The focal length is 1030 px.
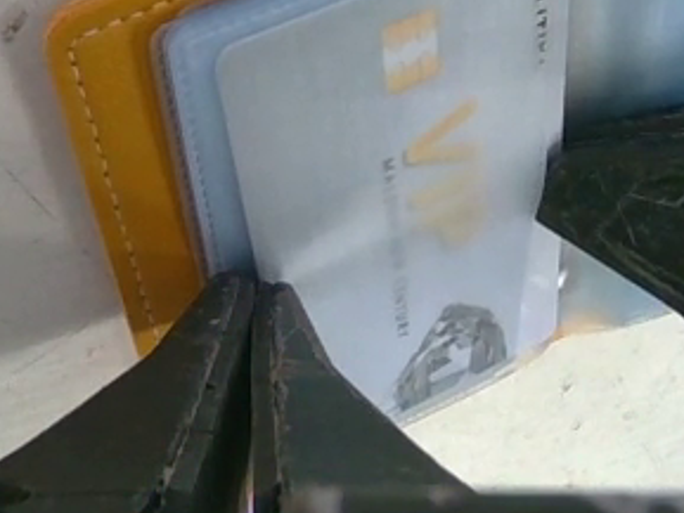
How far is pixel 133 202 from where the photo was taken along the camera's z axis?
138mm

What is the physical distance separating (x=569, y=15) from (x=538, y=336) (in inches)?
2.57

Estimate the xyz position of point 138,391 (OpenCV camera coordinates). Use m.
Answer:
(-0.019, 0.013, 0.098)

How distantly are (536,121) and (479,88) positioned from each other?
1.5 cm

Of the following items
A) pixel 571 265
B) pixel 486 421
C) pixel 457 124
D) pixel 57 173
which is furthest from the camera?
pixel 486 421

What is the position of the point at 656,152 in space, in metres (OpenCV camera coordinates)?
(0.047, -0.016, 0.154)

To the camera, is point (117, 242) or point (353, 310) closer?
point (117, 242)

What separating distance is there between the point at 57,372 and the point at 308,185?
1.86 inches

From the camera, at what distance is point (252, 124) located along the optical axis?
13.5 cm

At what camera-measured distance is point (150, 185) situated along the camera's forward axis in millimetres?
138

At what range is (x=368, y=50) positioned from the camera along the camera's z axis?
5.39 inches

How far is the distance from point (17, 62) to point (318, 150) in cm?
4.3

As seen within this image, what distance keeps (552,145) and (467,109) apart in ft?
0.068

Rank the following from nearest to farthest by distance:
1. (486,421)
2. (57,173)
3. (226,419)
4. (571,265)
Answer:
(226,419) → (57,173) → (571,265) → (486,421)

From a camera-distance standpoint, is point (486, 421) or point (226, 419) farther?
point (486, 421)

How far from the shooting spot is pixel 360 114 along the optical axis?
5.61 inches

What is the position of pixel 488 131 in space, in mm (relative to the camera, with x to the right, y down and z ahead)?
(22, -19, 157)

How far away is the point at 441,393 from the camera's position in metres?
0.188

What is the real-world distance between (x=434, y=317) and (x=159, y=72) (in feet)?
0.228

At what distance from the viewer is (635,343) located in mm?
232

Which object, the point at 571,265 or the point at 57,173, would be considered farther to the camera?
the point at 571,265

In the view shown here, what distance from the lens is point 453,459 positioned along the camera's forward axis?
0.731ft

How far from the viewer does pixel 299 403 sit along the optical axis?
0.313ft
